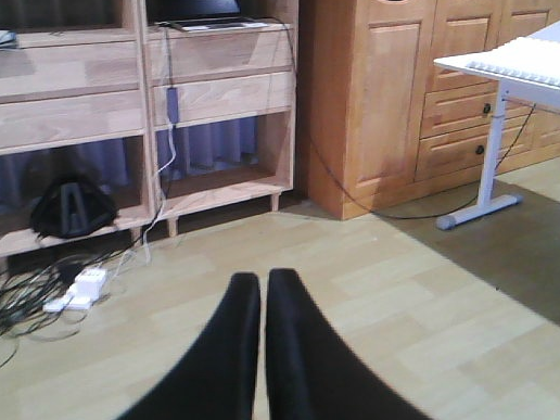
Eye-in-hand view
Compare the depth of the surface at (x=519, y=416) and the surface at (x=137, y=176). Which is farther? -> The surface at (x=137, y=176)
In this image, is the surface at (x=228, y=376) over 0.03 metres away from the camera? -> Yes
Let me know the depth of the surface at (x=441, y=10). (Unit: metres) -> 2.08 metres
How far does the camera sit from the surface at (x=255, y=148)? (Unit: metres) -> 2.27 metres
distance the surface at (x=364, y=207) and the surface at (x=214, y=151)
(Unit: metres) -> 0.65 metres
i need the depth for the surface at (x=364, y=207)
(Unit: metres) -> 2.11 metres
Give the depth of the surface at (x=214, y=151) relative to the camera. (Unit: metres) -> 2.19 metres
